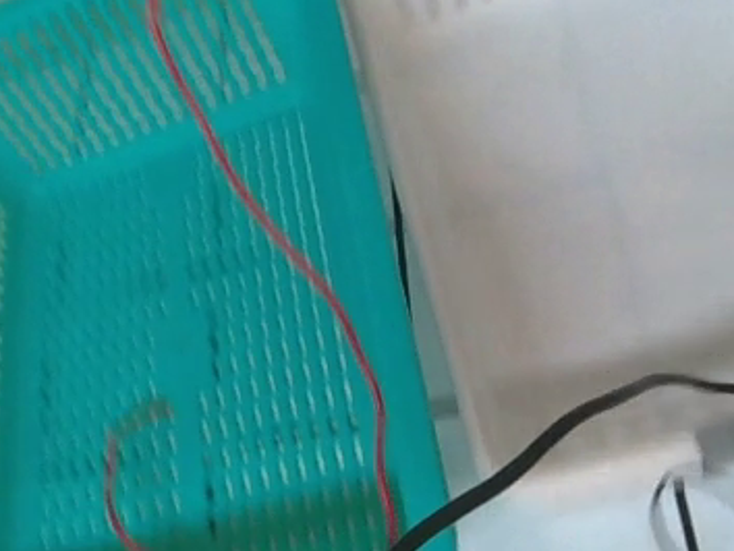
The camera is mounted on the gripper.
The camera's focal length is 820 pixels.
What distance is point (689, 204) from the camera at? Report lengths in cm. 36.6
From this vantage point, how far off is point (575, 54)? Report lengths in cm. 42.3
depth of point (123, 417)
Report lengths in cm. 40.0
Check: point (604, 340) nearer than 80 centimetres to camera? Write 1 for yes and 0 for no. 1
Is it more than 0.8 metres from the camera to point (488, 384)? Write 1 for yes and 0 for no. 0
